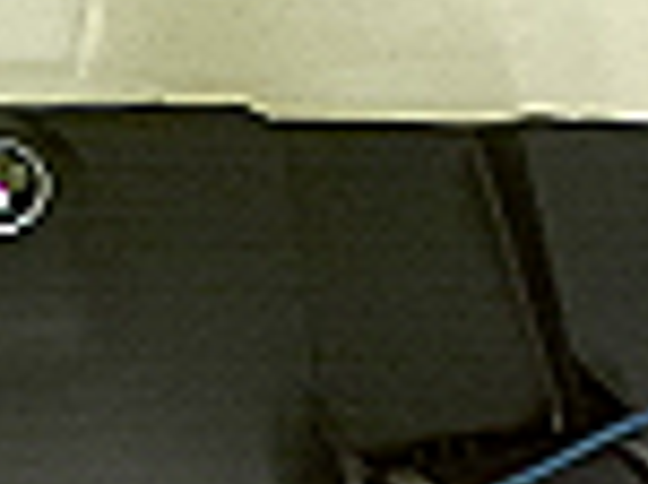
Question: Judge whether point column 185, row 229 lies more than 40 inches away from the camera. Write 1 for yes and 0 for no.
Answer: 0

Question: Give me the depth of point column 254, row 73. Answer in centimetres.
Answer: ~83.2 centimetres

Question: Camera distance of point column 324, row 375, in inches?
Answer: ~19.5 inches

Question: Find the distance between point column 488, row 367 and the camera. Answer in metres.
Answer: ~0.542 metres

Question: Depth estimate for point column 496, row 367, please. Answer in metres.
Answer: ~0.544 metres

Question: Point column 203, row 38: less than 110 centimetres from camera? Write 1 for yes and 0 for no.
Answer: 1

